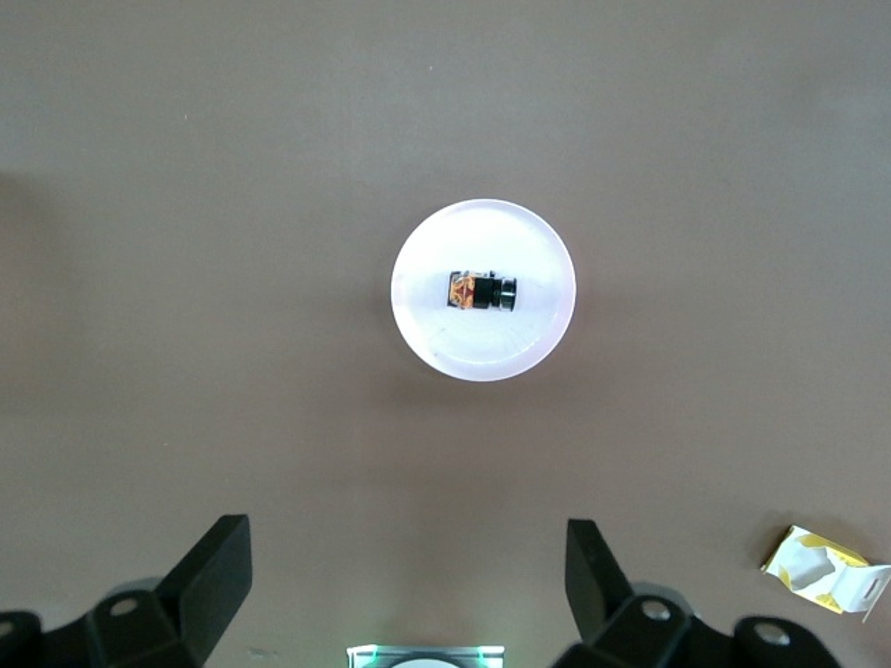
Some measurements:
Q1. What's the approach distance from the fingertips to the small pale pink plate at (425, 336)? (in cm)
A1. 40.5 cm ahead.

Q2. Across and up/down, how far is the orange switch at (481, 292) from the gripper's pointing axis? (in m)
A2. It's 0.046 m right and 0.059 m up in the gripper's frame.

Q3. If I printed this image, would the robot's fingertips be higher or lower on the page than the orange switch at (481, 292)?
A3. In the image, the robot's fingertips appear lower than the orange switch at (481, 292).

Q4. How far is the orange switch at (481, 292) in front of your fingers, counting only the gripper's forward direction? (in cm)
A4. Close to 37.4 cm.

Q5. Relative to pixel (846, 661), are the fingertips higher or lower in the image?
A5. The fingertips are higher in the image.

